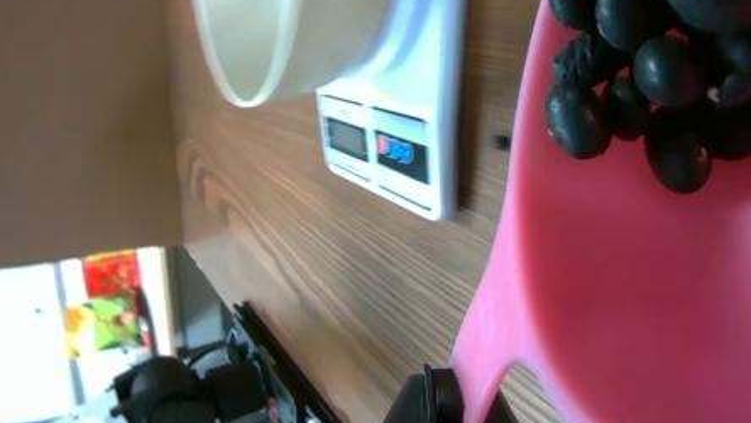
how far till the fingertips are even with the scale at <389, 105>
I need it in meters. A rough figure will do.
I'd say 0.26 meters.
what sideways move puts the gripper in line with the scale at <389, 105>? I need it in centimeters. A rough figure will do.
4 centimeters to the left, more or less.
